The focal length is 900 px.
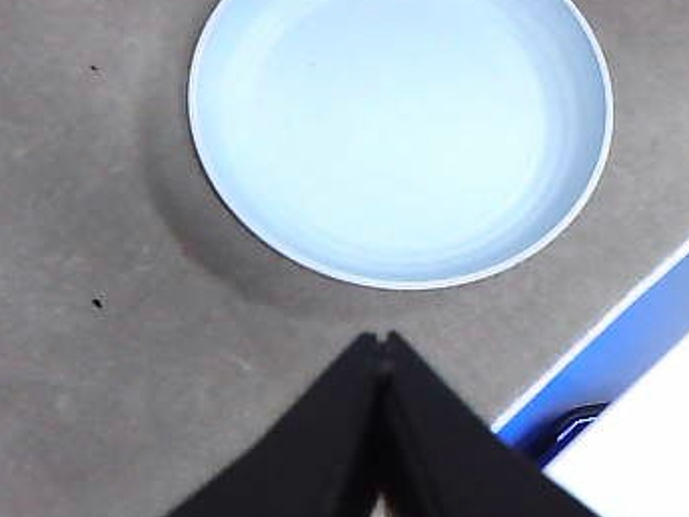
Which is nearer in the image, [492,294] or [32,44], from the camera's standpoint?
[492,294]

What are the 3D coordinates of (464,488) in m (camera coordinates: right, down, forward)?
(0.011, 0.022, 0.088)

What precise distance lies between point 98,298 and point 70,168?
0.216ft

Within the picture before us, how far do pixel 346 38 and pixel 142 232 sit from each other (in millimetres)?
138

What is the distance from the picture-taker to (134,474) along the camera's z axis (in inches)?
15.13

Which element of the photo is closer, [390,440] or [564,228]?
[390,440]

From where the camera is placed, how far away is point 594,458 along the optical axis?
38.7 centimetres

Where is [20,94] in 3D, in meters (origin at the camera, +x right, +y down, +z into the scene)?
(-0.156, -0.080, 0.441)

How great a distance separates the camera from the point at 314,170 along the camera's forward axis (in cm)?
42.4

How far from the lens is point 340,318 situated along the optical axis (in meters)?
0.407

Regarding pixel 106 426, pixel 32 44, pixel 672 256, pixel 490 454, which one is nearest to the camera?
pixel 490 454

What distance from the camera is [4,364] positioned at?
1.305 feet

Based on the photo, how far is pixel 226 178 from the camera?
40.9 centimetres

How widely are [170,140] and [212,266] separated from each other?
6.8 centimetres

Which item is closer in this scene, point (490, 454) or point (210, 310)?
point (490, 454)

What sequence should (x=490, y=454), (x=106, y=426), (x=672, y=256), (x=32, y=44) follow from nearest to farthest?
(x=490, y=454)
(x=106, y=426)
(x=672, y=256)
(x=32, y=44)

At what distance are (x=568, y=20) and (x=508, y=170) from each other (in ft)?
0.269

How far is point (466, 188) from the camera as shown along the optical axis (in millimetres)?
423

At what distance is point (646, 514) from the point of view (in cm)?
37.9

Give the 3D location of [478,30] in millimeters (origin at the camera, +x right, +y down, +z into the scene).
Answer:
(68, -116, 451)

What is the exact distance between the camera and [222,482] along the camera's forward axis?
0.298 feet

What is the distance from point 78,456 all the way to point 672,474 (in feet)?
0.804
